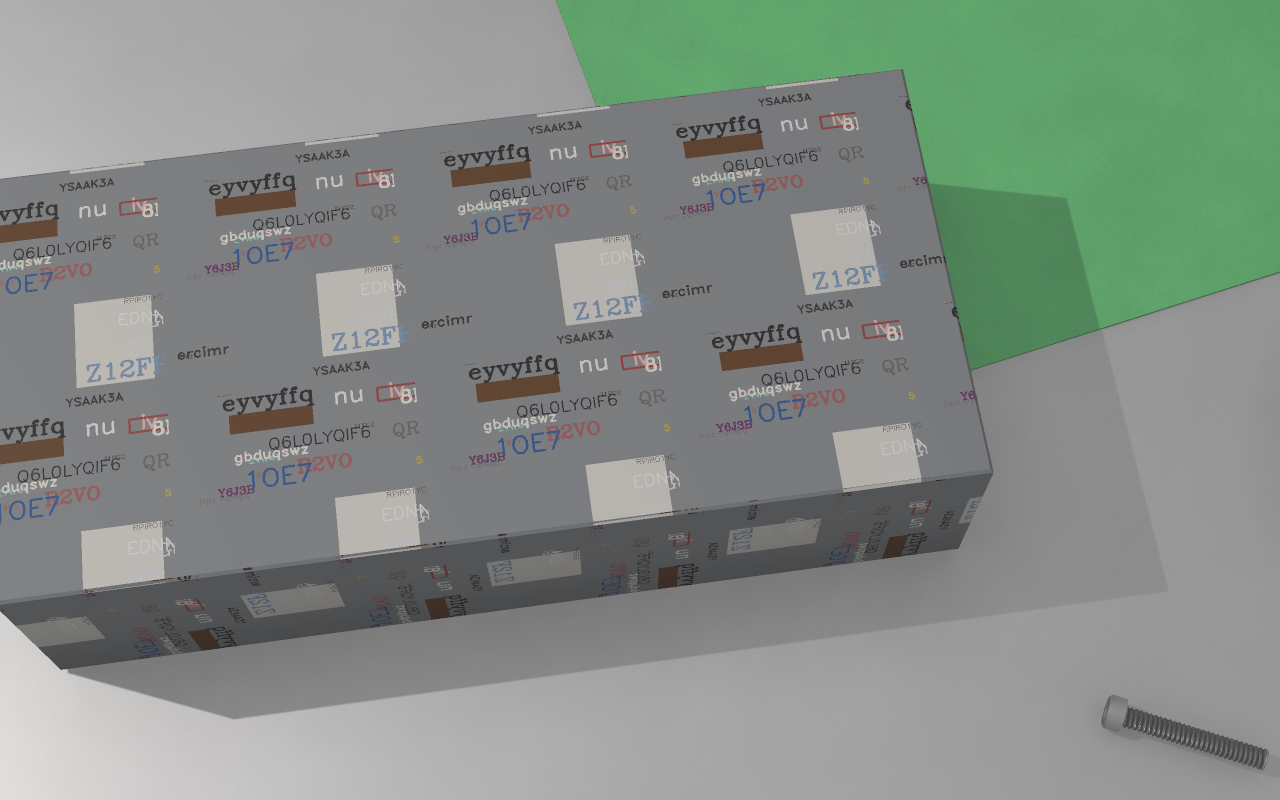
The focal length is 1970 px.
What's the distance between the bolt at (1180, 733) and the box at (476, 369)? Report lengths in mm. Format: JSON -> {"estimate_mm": 210}
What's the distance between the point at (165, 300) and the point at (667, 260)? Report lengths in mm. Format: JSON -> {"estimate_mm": 131}
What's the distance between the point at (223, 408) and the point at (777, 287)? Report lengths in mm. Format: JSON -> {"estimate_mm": 146}
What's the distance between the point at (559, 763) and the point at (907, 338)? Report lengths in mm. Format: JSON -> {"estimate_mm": 146}
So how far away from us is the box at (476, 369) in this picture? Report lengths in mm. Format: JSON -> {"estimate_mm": 504}
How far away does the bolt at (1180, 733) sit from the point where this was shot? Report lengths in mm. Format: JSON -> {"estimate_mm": 523}
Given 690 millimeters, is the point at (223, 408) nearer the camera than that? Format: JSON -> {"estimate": true}
